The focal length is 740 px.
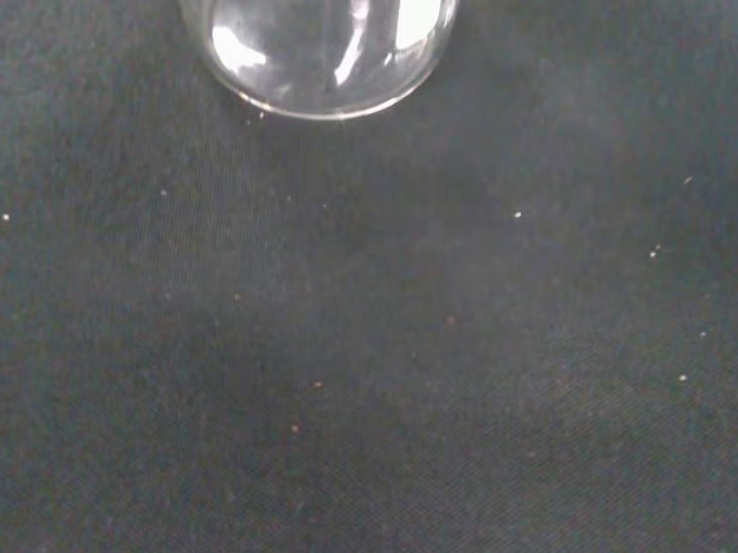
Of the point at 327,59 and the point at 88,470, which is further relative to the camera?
the point at 327,59

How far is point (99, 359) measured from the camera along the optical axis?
144 millimetres

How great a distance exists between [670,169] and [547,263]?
0.129 feet

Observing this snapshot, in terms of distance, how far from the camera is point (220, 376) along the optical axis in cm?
14.5

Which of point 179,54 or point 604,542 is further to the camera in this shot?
point 179,54

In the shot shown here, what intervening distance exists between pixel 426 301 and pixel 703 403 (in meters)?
0.058

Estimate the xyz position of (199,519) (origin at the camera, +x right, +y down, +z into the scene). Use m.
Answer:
(-0.030, 0.043, 0.134)

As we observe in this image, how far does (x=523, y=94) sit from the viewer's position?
0.177 m

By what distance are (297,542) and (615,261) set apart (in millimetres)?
87

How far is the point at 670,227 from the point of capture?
16.5 cm

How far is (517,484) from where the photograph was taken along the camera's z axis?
0.459 ft

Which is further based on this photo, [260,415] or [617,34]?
[617,34]

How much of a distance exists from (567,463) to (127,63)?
13.0 cm

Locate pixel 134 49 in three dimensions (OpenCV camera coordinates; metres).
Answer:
(-0.055, -0.053, 0.175)

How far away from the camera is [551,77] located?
180mm

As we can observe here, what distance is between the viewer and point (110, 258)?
6.02 inches

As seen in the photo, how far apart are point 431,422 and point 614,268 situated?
0.053m

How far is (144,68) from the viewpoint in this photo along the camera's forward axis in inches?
6.80

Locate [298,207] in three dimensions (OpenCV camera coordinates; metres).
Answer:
(-0.015, -0.015, 0.161)

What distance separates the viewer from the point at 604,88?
17.9cm

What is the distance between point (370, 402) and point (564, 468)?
39 millimetres
